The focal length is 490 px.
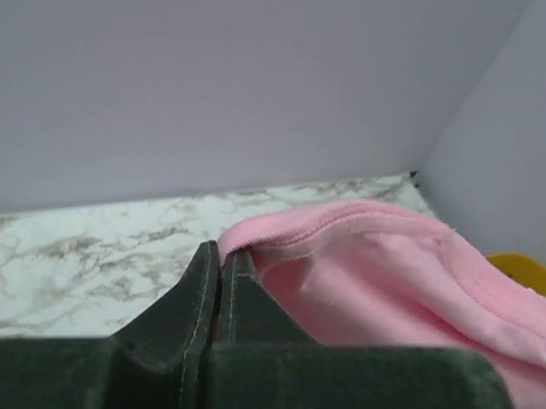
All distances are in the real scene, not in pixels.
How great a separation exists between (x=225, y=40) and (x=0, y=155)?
360mm

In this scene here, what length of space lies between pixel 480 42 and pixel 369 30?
0.251 m

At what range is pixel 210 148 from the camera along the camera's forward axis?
2.688 feet

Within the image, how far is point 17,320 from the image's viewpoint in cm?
64.7

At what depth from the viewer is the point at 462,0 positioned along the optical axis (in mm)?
779

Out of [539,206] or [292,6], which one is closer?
[292,6]

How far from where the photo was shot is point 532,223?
2.940 ft

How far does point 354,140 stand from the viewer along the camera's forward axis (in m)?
0.949

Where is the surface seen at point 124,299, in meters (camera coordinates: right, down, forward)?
(-0.220, 0.140, 0.712)

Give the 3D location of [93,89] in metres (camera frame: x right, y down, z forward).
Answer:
(-0.246, -0.157, 0.648)

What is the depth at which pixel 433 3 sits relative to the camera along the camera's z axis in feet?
2.495

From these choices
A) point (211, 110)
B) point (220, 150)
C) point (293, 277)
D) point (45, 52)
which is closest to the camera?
point (293, 277)

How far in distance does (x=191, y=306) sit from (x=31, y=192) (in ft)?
2.447

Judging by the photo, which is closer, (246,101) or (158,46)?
(158,46)

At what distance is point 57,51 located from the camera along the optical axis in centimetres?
58.7

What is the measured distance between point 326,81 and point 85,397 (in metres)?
0.805

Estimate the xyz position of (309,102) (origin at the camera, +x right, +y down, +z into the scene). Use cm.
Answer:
(6.1, -17.4, 82.5)

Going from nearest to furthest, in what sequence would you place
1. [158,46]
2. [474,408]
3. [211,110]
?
1. [474,408]
2. [158,46]
3. [211,110]

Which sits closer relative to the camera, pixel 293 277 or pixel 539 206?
pixel 293 277

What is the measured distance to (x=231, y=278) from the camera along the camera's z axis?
0.366ft

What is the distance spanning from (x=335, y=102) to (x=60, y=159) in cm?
46.4

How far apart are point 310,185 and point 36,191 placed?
51.3cm

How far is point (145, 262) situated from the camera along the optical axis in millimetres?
765
